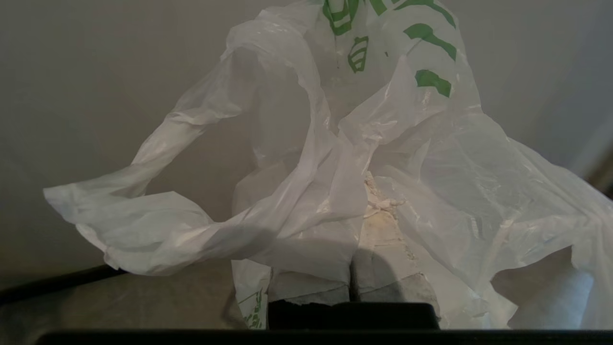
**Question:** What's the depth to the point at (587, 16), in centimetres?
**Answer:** 78.9 cm

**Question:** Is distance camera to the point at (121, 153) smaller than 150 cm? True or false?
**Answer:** True

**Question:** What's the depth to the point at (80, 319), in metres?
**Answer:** 0.777 m

